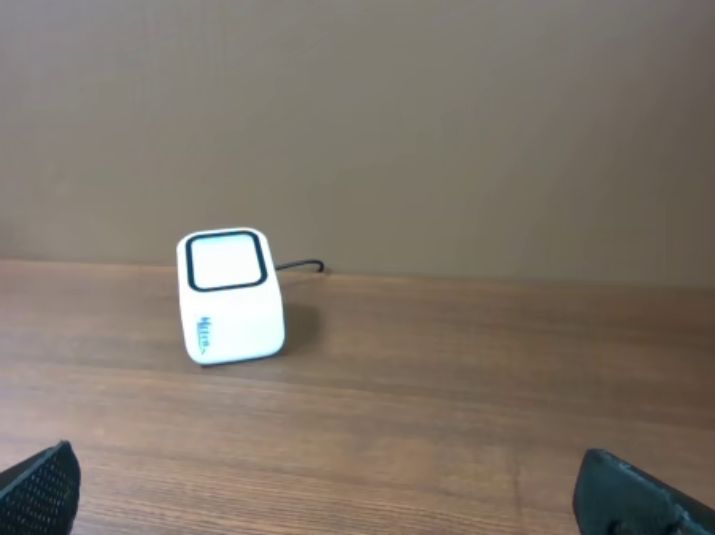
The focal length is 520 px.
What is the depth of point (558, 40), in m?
0.507
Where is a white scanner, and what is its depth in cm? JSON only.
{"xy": [231, 300], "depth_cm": 46.3}
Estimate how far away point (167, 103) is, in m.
0.595
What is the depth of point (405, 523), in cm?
31.5
